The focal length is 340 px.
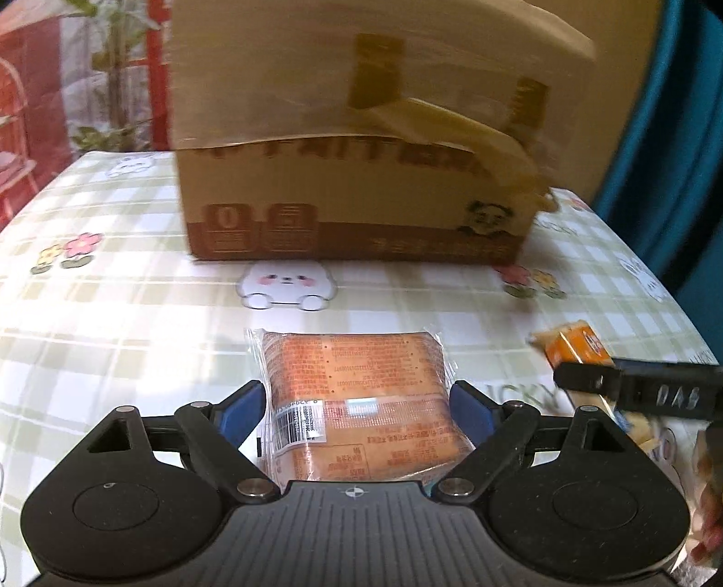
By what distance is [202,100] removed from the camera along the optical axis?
17.8cm

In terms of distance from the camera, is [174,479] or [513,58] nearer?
[174,479]

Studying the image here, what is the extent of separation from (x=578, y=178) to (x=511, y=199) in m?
0.508

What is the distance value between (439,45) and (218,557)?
0.868 ft

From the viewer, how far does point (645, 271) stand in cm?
43.6

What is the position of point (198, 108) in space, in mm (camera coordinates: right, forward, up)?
(-106, 181, 120)

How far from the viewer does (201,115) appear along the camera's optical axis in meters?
0.186

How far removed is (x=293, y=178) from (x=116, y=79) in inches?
34.37

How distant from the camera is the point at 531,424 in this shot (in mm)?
82

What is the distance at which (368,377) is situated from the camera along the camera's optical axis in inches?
5.63

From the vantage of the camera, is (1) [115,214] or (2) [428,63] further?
(1) [115,214]

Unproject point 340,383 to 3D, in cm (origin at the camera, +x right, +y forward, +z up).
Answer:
(-0.8, 13.8, -3.7)

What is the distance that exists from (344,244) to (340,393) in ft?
0.608

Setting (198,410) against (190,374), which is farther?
(190,374)

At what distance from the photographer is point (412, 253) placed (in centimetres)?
31.6

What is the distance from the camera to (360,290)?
287 mm

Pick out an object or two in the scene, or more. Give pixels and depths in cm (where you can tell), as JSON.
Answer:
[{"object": "taped cardboard box", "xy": [354, 179], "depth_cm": 25.9}, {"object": "teal curtain", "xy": [673, 134]}, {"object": "flat orange pastry packet", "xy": [354, 390], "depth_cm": 13.7}, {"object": "checked tablecloth", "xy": [134, 317], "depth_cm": 22.1}]

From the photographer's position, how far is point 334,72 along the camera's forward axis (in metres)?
0.193
